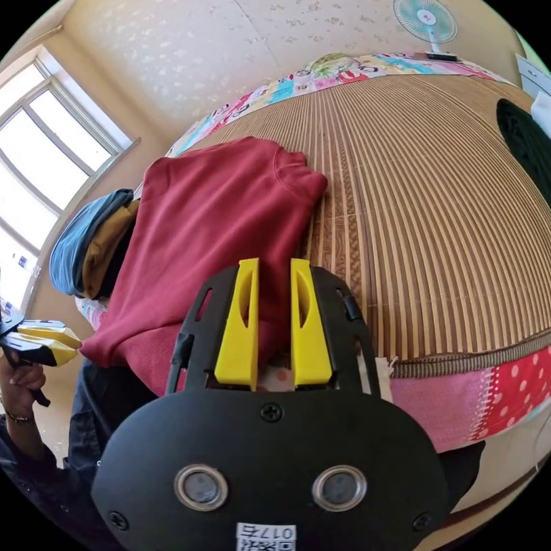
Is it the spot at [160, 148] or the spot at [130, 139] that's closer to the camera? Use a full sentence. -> Comparing the spot at [160, 148] with the spot at [130, 139], the nearer to the camera is the spot at [130, 139].
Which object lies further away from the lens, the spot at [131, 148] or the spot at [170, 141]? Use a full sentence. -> Looking at the spot at [131, 148] and the spot at [170, 141], the one further back is the spot at [170, 141].
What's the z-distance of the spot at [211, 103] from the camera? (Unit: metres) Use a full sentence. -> Seen from the camera, the spot at [211, 103] lies at a depth of 1.56 m.
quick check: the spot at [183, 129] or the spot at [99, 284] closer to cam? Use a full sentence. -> Of the spot at [183, 129] and the spot at [99, 284], nearest the camera position is the spot at [99, 284].
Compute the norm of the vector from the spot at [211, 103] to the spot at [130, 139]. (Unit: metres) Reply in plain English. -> Straight-line distance, the spot at [211, 103] to the spot at [130, 139]: 1.16 m.
